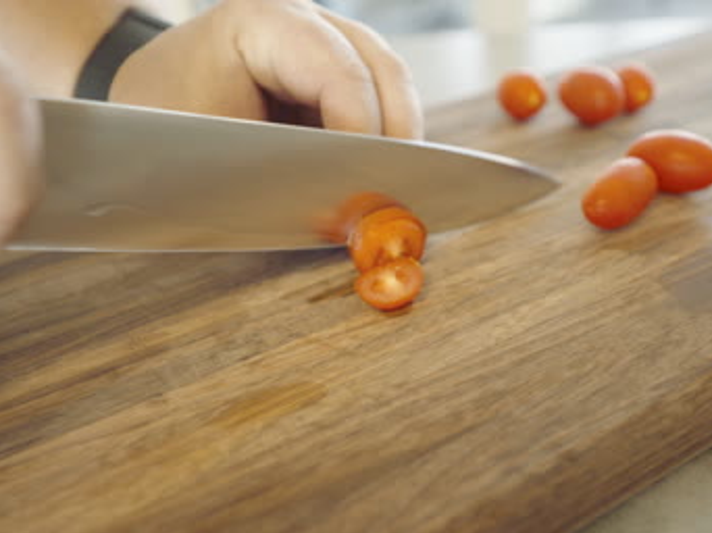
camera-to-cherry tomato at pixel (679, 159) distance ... 486 mm
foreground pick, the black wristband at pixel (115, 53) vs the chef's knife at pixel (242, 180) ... The chef's knife
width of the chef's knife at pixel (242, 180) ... 44 mm
